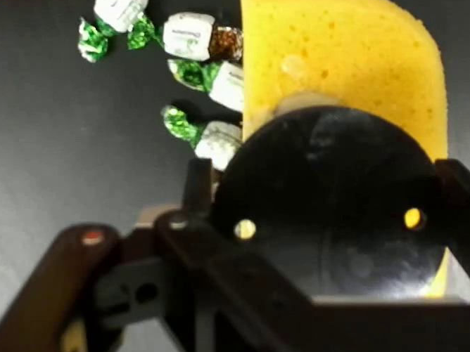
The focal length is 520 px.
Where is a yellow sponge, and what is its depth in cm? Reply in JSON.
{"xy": [335, 45], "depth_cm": 16.6}
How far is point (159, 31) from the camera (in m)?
0.24
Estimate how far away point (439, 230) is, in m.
0.15
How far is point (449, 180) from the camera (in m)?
0.15
